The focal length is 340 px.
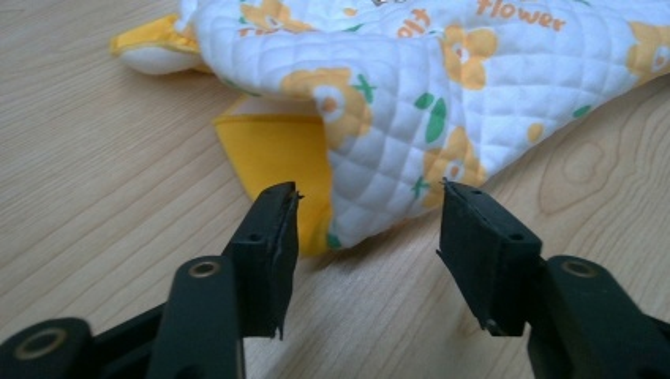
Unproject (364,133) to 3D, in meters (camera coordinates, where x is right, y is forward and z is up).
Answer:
(0.007, 0.083, 0.014)

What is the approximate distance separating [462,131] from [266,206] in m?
0.060

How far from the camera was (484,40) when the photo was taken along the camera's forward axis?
11.4 cm

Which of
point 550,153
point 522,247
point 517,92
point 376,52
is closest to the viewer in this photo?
point 522,247

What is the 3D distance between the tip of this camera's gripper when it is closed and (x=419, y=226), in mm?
27

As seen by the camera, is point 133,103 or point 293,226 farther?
point 133,103

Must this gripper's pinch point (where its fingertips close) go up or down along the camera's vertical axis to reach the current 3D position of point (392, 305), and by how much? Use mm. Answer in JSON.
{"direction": "down", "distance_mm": 31}

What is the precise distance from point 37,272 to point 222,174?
0.242 ft

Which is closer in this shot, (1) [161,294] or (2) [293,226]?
(2) [293,226]

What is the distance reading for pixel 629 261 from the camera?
12.0cm

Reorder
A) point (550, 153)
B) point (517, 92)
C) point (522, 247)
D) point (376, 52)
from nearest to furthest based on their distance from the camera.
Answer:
1. point (522, 247)
2. point (376, 52)
3. point (517, 92)
4. point (550, 153)

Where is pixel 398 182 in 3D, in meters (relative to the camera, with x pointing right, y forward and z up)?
(0.017, 0.090, 0.002)

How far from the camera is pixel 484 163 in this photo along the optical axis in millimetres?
107

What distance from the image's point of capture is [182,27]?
0.487 feet

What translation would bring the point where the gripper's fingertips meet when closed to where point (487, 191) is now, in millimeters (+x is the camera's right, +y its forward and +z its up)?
(50, 22, 7)

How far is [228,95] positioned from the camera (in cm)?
16.3

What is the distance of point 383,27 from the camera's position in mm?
125

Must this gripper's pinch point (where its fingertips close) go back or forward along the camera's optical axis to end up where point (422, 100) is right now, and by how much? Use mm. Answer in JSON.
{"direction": "back", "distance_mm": 22}

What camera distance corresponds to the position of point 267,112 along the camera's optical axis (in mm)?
136

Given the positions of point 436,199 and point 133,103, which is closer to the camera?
point 436,199

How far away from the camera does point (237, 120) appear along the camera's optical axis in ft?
0.456

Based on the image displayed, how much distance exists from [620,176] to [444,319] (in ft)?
0.311

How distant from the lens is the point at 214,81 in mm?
168

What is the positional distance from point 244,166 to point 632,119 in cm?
16.8

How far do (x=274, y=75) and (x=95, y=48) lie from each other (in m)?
0.157

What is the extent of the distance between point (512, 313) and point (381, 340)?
0.163 feet

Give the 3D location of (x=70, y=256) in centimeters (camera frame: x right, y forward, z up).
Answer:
(-9.8, 12.6, -2.5)
